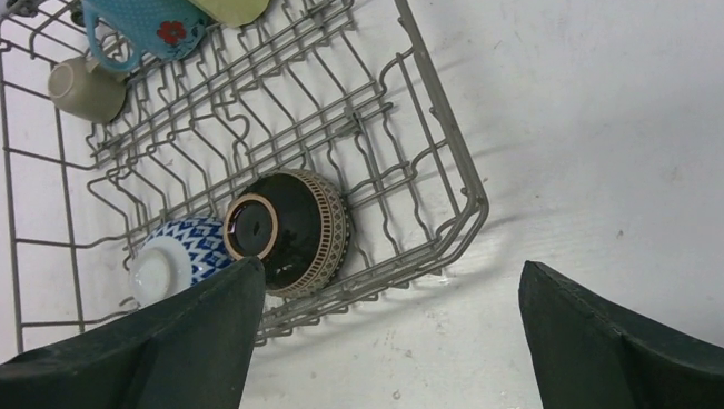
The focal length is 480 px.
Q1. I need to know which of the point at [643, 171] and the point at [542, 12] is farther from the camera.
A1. point at [542, 12]

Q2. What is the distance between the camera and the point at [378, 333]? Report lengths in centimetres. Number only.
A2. 39.7

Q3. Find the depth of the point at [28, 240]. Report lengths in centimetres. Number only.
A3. 57.1

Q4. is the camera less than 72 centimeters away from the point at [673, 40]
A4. yes

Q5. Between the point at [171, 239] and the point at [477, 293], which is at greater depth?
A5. point at [171, 239]

